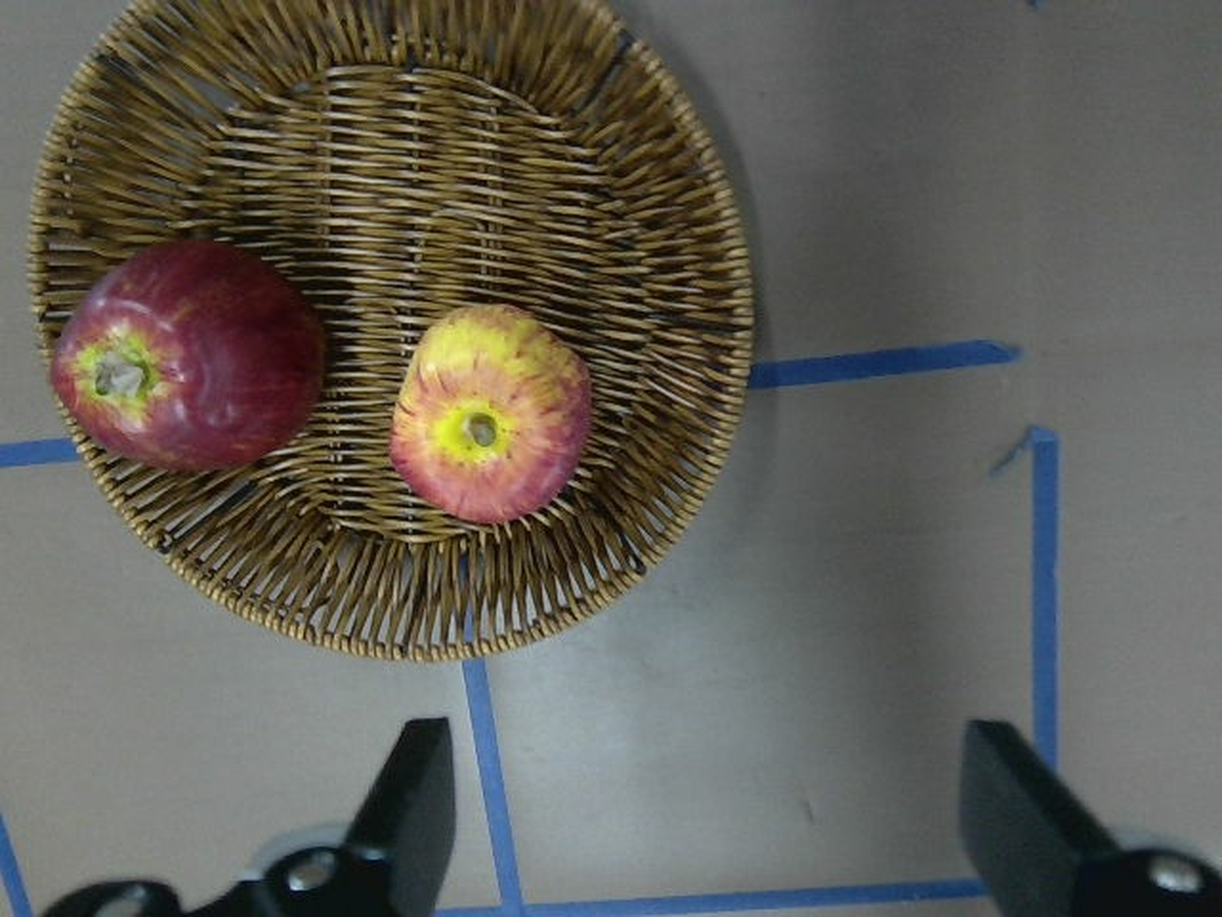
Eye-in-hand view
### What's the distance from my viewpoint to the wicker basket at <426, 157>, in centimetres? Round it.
about 33 cm

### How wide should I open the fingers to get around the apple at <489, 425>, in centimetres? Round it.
about 6 cm

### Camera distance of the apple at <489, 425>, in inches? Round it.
about 11 in

